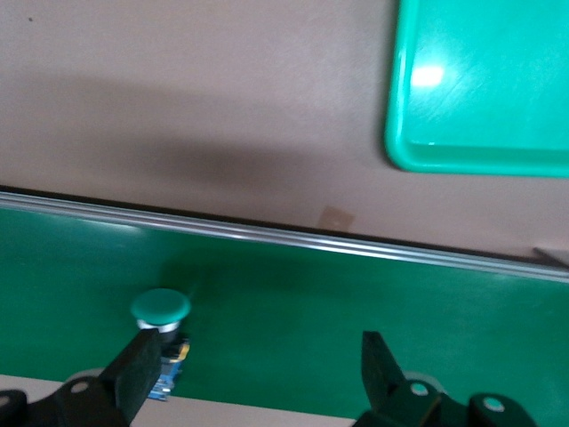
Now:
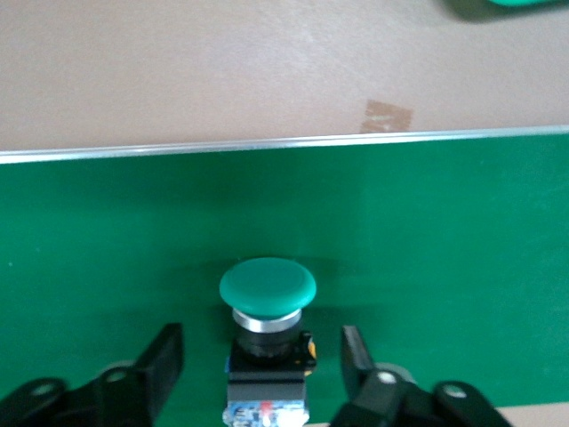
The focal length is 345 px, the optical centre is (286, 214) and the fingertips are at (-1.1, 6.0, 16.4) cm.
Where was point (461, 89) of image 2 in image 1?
[388, 208]
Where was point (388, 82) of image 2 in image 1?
[340, 196]
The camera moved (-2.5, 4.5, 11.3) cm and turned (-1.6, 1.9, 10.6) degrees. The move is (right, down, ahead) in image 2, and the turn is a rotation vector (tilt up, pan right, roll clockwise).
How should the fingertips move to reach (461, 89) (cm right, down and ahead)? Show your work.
In image 1: (388, 208)
Lens distortion: small
With the camera's turn undone = (388, 208) rotated by (1.6, -1.9, -10.6) degrees = (372, 181)
Parallax in y = 181 - 89 = 92 px
Pixels from centre = 181 - 214 = -33 px
Depth = (focal length * move down - pixels from centre * move ahead) / parallax = (345 * 4.5 - (-33) * 11.3) / 92 = (1552.5 - (-372.9)) / 92 = 1925.4 / 92 = 20.9 cm
Right of the camera ≈ 10.7 cm
Down from the camera ≈ -7.7 cm
Offset = (right, down, depth) - fingertips = (10.7, -7.7, 20.9) - (-1.1, 6.0, 16.4) = (11.8, -13.7, 4.5) cm
Is that point where the fingertips would close? no
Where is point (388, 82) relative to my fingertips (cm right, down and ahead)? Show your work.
In image 1: (340, 196)
Lens distortion: small
With the camera's turn undone = (340, 196) rotated by (1.6, -1.9, -10.6) degrees = (323, 178)
Parallax in y = 178 - 82 = 96 px
Pixels from centre = 178 - 214 = -36 px
Depth = (focal length * move down - pixels from centre * move ahead) / parallax = (345 * 4.5 - (-36) * 11.3) / 96 = (1552.5 - (-406.8)) / 96 = 1959.3 / 96 = 20.4 cm
Right of the camera = (x - centre x) * depth / focal length = (388 - 286) * 20.4 / 345 = 6.0 cm
Down from the camera = (y - centre y) * depth / focal length = (82 - 214) * 20.4 / 345 = -7.8 cm
Offset = (right, down, depth) - fingertips = (6.0, -7.8, 20.4) - (-1.1, 6.0, 16.4) = (7.1, -13.8, 4.0) cm
Is that point where the fingertips would close? no
